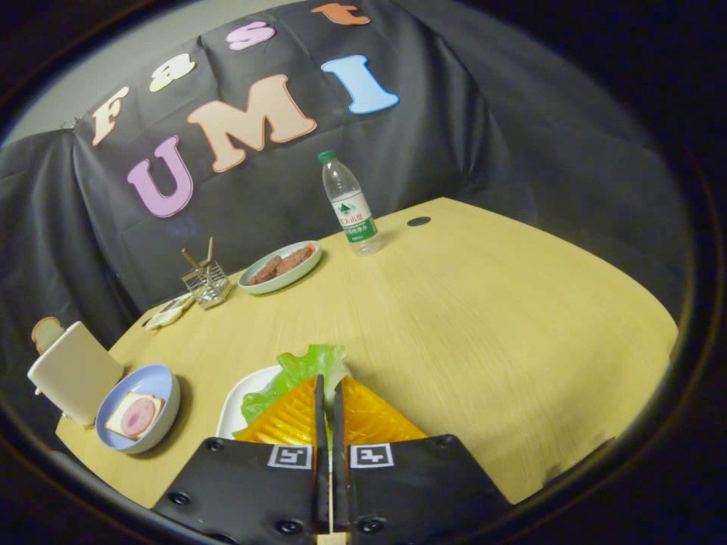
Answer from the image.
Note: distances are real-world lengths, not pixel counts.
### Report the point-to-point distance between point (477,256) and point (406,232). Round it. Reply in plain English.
A straight line from point (477,256) to point (406,232) would be 22 cm long.

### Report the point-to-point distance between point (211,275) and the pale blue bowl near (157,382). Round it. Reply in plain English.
A straight line from point (211,275) to the pale blue bowl near (157,382) would be 34 cm long.

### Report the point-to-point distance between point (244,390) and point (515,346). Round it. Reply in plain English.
A straight line from point (244,390) to point (515,346) would be 27 cm long.

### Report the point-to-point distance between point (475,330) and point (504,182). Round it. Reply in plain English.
A straight line from point (475,330) to point (504,182) would be 76 cm long.

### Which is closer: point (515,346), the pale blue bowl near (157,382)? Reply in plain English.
For point (515,346) versus the pale blue bowl near (157,382), closer to the camera is point (515,346).

